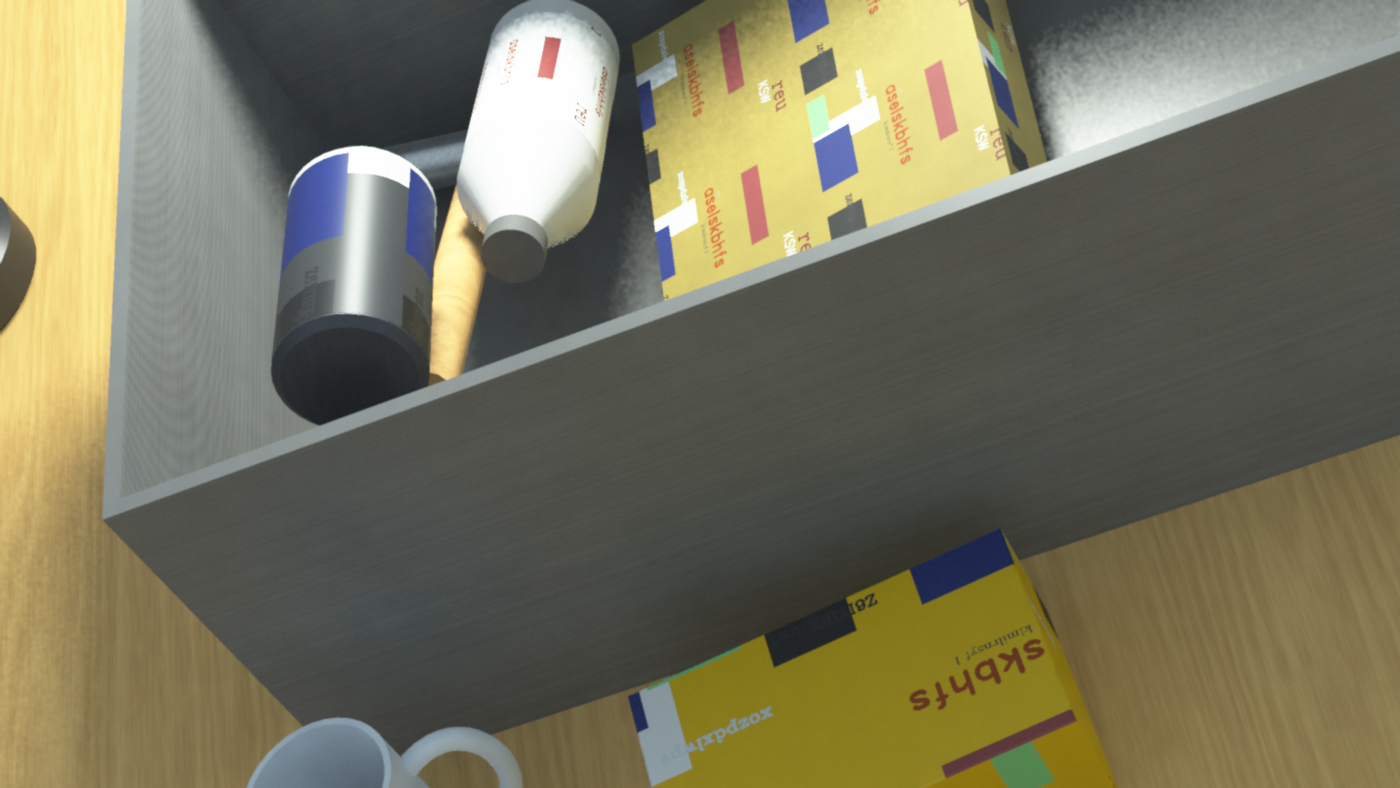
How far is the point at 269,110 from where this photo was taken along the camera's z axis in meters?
1.510

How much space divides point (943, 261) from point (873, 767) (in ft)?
0.670

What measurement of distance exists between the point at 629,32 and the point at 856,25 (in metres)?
0.182

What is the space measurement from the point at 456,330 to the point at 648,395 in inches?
6.36

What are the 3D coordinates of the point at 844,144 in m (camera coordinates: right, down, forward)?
(0.068, -0.117, 1.353)

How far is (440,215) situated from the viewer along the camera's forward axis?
1548 millimetres

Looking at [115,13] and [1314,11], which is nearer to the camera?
[1314,11]

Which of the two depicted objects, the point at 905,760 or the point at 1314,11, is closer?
the point at 905,760

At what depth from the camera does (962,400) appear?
1.181m

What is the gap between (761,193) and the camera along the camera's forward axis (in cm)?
137.0

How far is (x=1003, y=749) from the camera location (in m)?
1.132

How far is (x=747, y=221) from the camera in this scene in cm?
136.5

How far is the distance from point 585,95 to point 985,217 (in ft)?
1.169

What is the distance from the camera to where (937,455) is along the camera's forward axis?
120.6 centimetres

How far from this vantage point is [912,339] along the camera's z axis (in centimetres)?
115.0

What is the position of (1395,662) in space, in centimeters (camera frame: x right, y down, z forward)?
(28.0, 10.8, 116.3)
